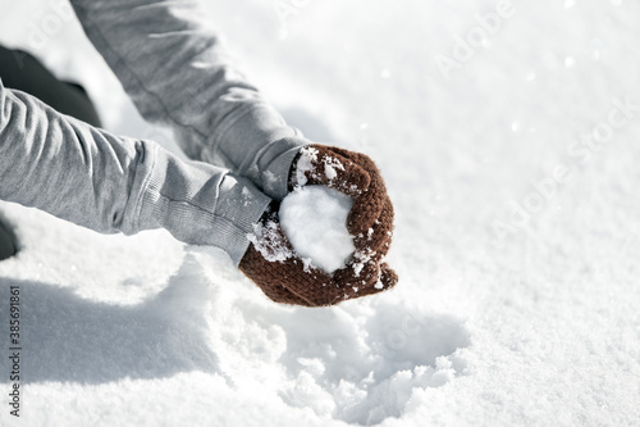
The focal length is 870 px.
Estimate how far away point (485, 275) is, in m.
1.096
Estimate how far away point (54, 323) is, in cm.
92.4
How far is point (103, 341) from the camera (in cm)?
91.8
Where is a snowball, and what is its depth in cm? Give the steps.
Location: (318, 226)
Endpoints: (300, 187), (338, 268)
Size in pixels = sqrt((338 - 300)**2 + (268 - 187)**2) = 89 px
Physical size ~ 9.0 cm
Depth = focal length * physical size / size in pixels = 870 * 9.0 / 89 = 88.0 cm
